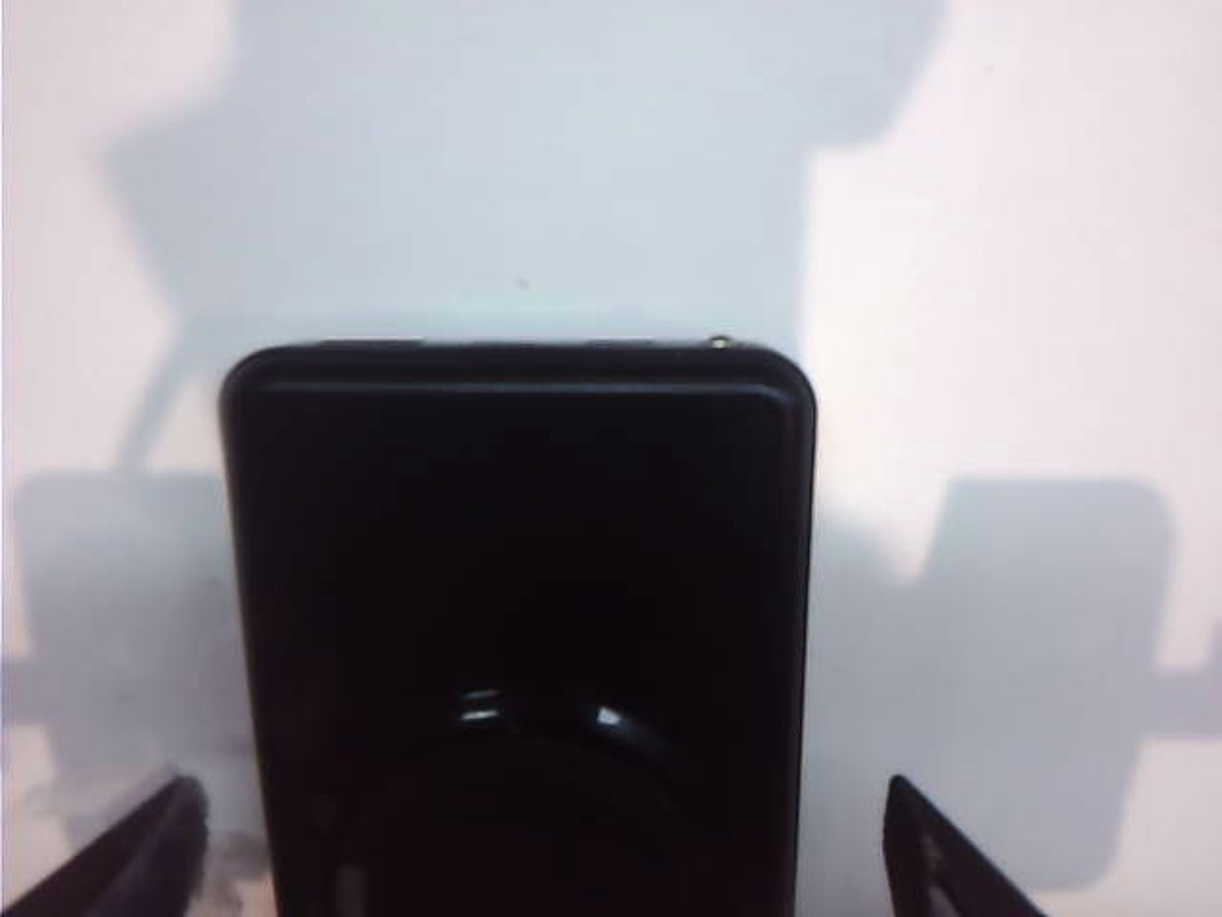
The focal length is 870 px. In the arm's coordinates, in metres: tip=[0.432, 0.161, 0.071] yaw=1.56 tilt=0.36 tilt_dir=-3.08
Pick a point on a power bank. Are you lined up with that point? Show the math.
Power bank: pixel (516, 591)
Going straight down, the gripper lands at: (553, 741)
Offset right in the picture ≈ -0.005 m
Offset up in the picture ≈ 0.019 m
Picture right, in the arm's axes = (cos(yaw), sin(yaw)) = (cos(1.56), sin(1.56)) = (0.011, 1.000)
Picture up, in the arm's axes = (-sin(yaw), cos(yaw)) = (-1.000, 0.011)
Move = offset right × picture right + offset up × picture up = -0.005 × (0.011, 1.000) + 0.019 × (-1.000, 0.011) = (-0.019, -0.005) m
Goal = tip + move = (0.432, 0.161) + (-0.019, -0.005) = (0.413, 0.156) m
Length of the move = √((-0.019)² + (-0.005)²) = 0.01965 m
Lined up (within 0.02 m)? 0.01965 < 0.02, so yes
